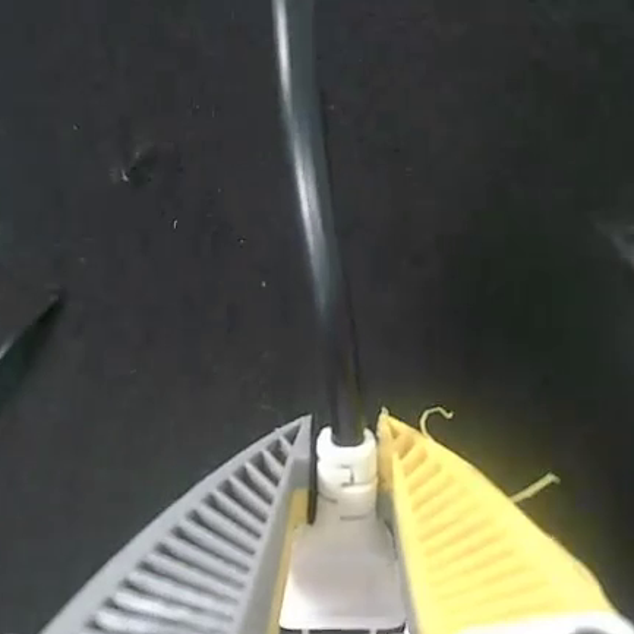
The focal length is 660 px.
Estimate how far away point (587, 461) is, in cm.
20.6
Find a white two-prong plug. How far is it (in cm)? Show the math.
Position in the image: (341, 562)
Opposite edges: (341, 630), (360, 446)
Apparent size = sqrt((360 - 341)**2 + (630 - 446)**2) = 185 px
True size ~ 3.7 cm
Depth = focal length * true size / apparent size = 660 * 3.7 / 185 = 13.2 cm
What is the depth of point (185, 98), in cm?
25.9
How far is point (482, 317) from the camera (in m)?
0.222
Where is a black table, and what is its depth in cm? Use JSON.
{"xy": [558, 192], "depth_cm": 23.1}
